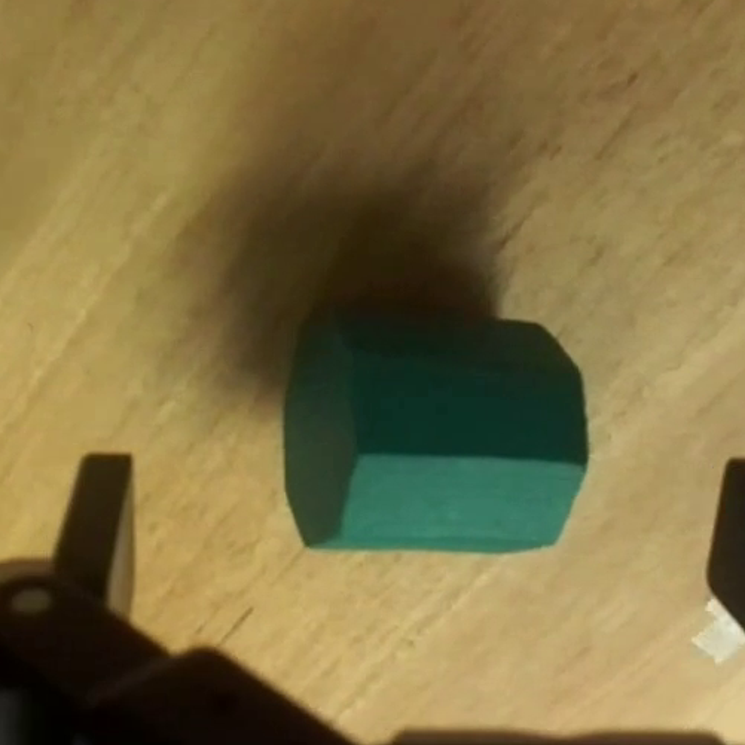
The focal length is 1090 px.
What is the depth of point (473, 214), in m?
0.18
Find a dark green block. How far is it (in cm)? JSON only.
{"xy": [452, 481], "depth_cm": 16.3}
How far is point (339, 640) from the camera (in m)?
0.23
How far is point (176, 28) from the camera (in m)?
0.16
